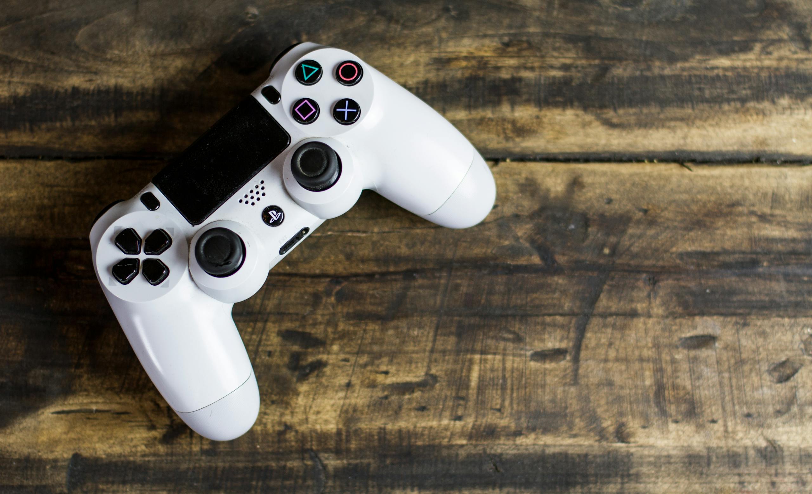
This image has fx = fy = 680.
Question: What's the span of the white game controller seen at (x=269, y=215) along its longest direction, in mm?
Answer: Maybe 153 millimetres.

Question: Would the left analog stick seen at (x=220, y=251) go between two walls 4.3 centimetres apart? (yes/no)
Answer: Yes

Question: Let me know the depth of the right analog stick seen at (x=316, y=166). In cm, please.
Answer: I'd say 26.8 centimetres.

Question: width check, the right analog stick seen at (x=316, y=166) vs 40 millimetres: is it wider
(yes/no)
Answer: No

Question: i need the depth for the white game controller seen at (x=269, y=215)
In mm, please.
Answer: It's 277 millimetres away.

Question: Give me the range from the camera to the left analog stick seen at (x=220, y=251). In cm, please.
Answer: That's 26.4 centimetres.

